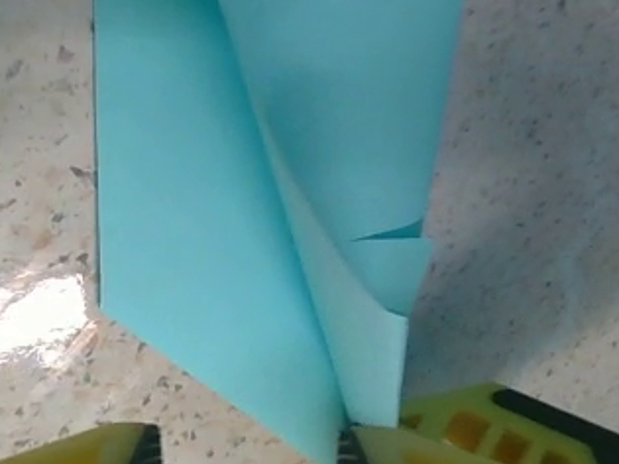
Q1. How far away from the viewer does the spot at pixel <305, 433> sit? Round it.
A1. 8in

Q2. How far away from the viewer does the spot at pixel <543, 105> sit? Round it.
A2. 9in

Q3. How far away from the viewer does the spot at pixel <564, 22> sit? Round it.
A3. 9in

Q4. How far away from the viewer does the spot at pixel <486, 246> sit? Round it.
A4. 9in

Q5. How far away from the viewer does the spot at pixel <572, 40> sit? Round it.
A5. 9in

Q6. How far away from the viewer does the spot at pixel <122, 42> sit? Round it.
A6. 5in

